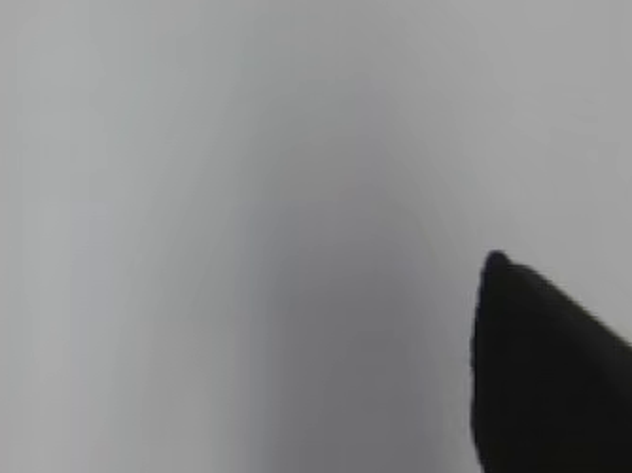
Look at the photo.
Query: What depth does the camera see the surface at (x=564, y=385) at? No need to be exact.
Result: Approximately 10 cm.
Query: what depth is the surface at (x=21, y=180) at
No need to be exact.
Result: Approximately 30 cm.
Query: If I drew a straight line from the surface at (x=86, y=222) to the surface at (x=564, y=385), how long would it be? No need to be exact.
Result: Approximately 23 cm.
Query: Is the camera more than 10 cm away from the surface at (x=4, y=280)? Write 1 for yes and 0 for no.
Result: 1
